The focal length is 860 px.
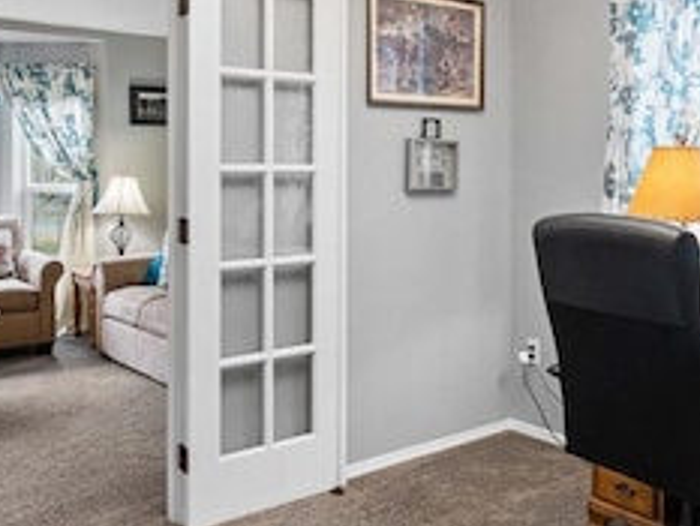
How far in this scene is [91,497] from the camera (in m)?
3.61

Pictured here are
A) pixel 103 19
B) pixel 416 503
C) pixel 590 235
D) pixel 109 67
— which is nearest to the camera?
pixel 590 235

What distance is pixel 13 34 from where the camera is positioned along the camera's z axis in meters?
6.93

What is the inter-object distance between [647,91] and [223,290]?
183 cm

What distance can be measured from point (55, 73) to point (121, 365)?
8.64ft

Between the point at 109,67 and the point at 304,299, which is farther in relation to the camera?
the point at 109,67

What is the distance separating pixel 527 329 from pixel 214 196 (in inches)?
65.6

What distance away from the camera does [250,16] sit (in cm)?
322

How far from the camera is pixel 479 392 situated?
4.05m

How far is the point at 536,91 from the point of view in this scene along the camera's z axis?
3.85 metres

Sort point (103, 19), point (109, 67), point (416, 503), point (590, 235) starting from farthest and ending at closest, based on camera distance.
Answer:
point (109, 67), point (103, 19), point (416, 503), point (590, 235)

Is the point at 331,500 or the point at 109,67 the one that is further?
the point at 109,67

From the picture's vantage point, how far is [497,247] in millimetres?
4030

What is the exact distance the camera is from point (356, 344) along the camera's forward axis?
364 cm

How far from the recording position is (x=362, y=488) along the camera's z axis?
357 cm

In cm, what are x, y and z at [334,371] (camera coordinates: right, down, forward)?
(-4, 42, 352)

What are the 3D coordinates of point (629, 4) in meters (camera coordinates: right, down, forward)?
(1.15, -1.06, 3.31)

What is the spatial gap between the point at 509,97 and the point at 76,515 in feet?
8.24

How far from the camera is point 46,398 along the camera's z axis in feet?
16.9

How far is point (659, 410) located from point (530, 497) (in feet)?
4.57

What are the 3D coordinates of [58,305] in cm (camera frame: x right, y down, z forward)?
(-213, 28, 682)

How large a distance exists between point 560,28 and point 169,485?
2.48 metres

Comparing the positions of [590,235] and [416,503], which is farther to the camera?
[416,503]
